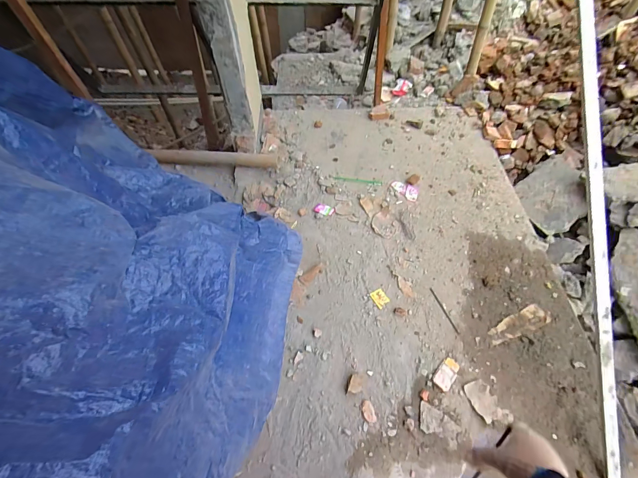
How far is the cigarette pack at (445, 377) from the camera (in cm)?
127.0
